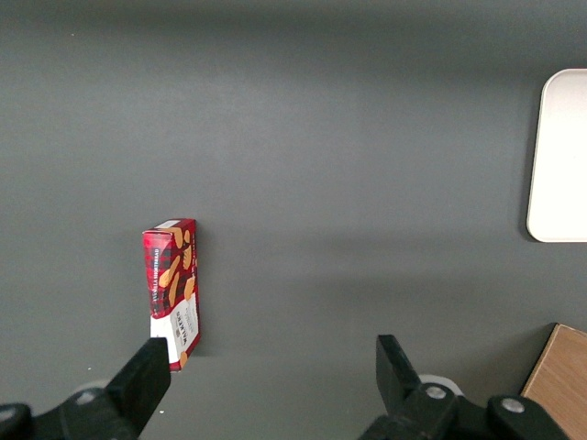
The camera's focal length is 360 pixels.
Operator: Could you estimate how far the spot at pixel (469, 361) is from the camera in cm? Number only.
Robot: 59.1
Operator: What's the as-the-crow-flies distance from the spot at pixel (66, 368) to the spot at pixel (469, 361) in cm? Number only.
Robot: 66.3
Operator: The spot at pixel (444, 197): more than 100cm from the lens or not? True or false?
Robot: False.
